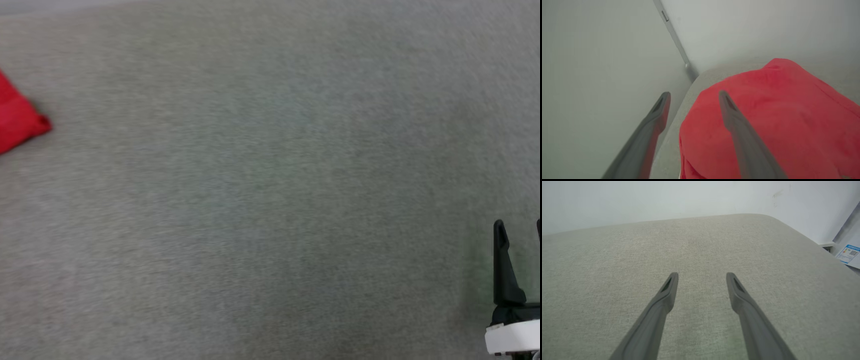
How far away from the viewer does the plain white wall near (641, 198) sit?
18.8 inches.
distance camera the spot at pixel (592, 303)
6.1 inches.
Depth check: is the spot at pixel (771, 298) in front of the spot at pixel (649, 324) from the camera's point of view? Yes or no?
No.
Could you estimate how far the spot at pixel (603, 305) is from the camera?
6.0 inches.
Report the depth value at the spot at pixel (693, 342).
5.0 inches.
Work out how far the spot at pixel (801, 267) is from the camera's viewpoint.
7.9 inches.
